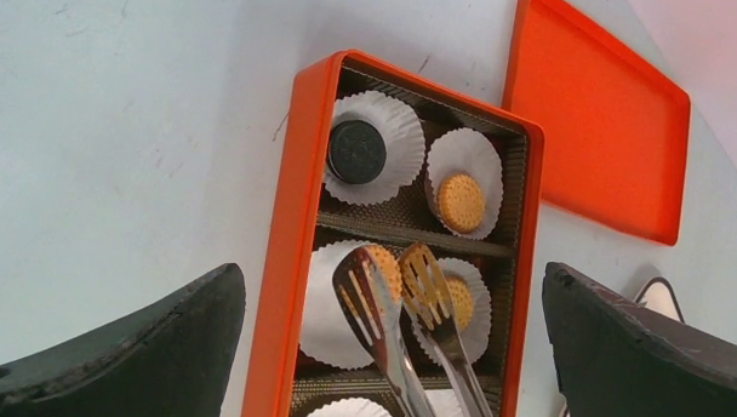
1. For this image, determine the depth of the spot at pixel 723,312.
roughly 71.8 centimeters
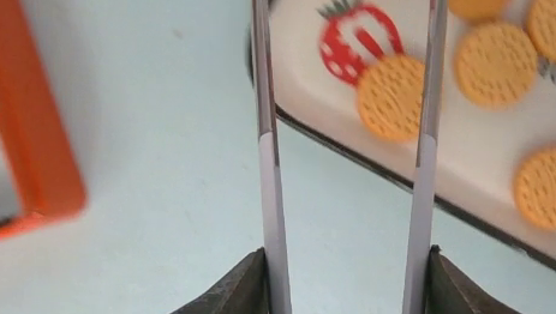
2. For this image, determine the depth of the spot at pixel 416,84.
roughly 28.9 centimeters
